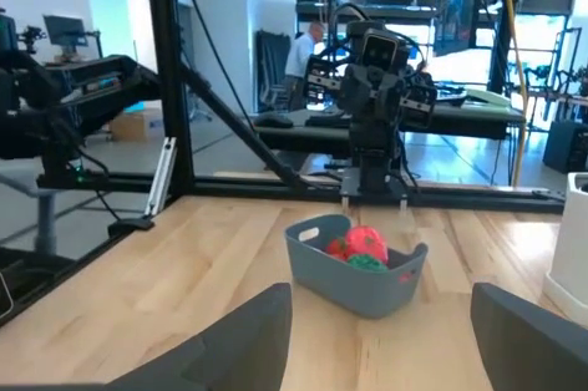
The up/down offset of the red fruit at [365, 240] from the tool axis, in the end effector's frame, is 117 mm down.
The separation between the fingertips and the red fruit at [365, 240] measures 341 mm.
